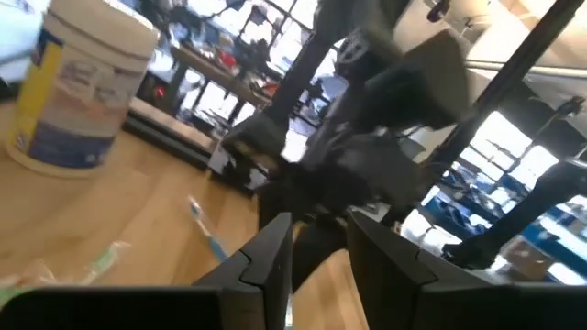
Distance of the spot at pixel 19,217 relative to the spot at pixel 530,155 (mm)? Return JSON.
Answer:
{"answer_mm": 5966}
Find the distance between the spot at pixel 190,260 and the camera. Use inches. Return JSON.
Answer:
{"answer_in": 14.8}
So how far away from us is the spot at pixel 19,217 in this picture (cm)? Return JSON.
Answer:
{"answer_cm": 29.3}
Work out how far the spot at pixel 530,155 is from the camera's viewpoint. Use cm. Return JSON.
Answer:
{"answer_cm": 468.6}
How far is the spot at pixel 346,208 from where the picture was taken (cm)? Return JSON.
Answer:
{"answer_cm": 24.7}
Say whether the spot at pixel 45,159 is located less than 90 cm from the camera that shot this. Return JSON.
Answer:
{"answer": true}
